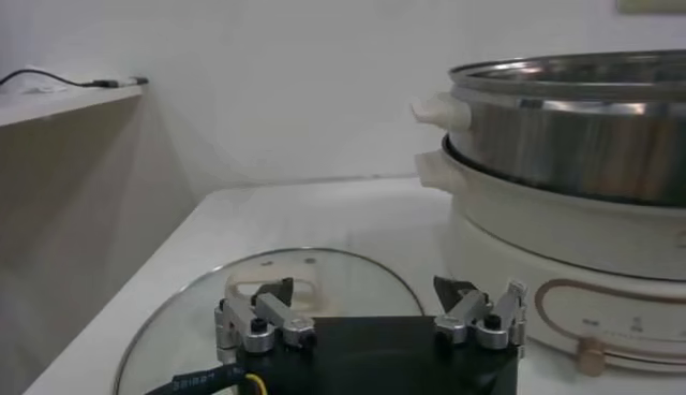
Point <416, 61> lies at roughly 617 millimeters from the camera.
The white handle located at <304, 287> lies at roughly 315 millimeters from the camera.
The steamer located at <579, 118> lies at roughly 218 millimeters from the camera.
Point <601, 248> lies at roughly 243 millimeters from the camera.
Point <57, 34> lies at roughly 613 millimeters from the camera.
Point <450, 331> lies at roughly 152 millimeters from the camera.
